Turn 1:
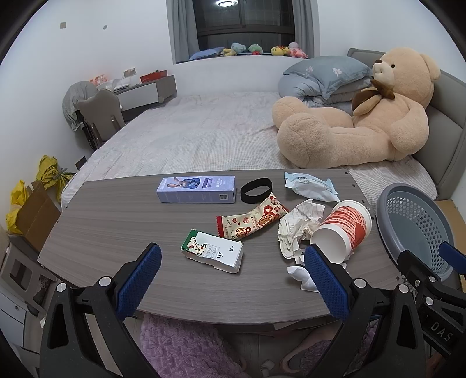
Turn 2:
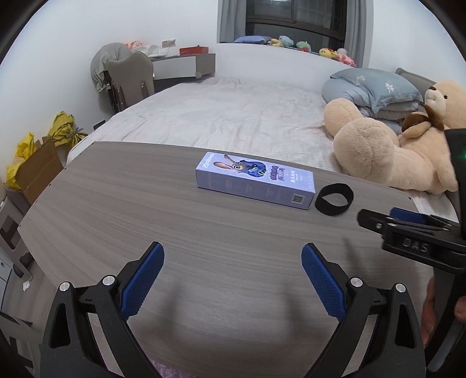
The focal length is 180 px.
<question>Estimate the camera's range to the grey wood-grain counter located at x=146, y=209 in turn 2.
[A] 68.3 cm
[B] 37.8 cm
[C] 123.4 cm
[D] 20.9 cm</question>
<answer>[D]</answer>
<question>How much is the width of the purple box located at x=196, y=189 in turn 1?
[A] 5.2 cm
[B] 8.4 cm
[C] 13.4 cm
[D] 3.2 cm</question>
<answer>[A]</answer>
